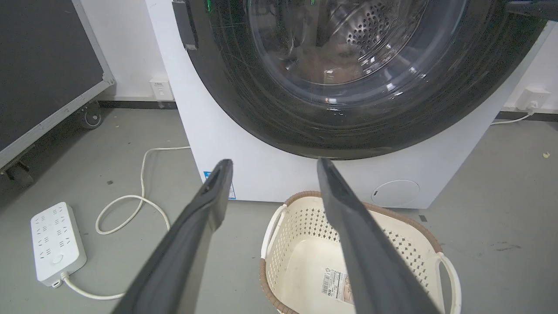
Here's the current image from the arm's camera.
A straight line from the washing machine door at (348, 139) to point (446, 74) would be 17.6 cm long.
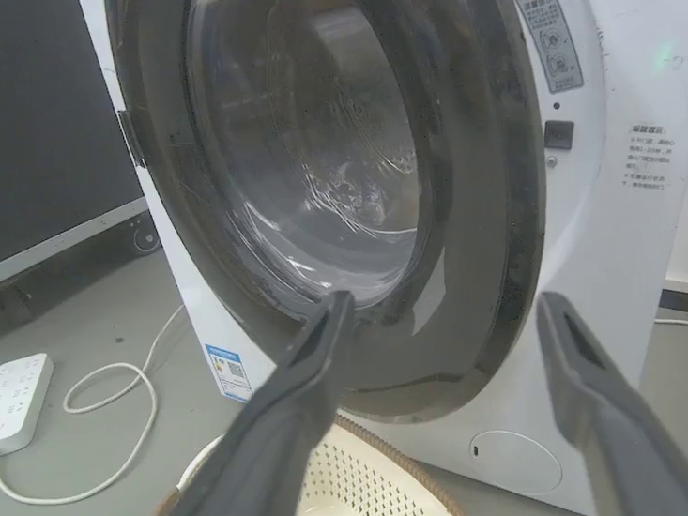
A straight line from point (590, 15) to point (686, 64) would be 7.1 cm long.
